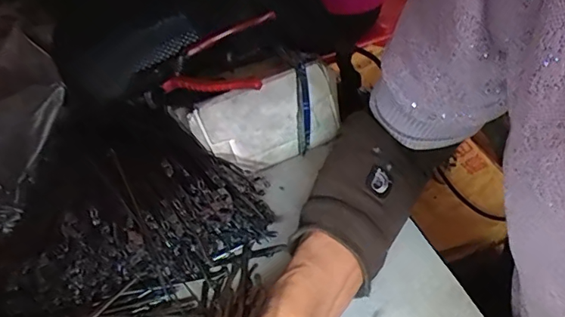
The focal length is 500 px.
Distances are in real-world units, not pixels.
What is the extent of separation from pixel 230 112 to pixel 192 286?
0.14 metres

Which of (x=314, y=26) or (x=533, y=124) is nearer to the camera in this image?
(x=533, y=124)

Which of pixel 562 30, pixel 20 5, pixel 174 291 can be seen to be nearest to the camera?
pixel 562 30

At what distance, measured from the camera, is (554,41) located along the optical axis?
19.5cm

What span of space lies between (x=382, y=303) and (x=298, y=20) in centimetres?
66.1

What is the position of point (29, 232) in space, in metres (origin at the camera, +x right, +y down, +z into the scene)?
(-0.205, 0.063, 0.446)

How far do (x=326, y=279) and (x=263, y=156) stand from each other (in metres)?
0.20

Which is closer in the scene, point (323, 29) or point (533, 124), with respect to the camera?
point (533, 124)

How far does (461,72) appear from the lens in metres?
0.26

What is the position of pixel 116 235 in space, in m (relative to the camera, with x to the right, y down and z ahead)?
(-0.120, 0.058, 0.390)

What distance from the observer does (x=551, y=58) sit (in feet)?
0.65

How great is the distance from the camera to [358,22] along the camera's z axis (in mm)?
1025

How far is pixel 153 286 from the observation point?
14.94 inches

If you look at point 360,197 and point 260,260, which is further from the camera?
point 260,260

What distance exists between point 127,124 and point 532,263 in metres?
0.40

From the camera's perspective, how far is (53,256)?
383mm

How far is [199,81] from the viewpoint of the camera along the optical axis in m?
0.45

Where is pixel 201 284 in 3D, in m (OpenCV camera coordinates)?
(-0.060, 0.095, 0.384)

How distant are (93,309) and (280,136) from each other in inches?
7.97

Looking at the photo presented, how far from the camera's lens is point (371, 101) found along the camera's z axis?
350 millimetres

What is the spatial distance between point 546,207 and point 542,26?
0.255ft

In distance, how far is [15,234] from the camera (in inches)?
17.46

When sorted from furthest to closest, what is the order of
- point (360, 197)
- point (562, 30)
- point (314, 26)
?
1. point (314, 26)
2. point (360, 197)
3. point (562, 30)
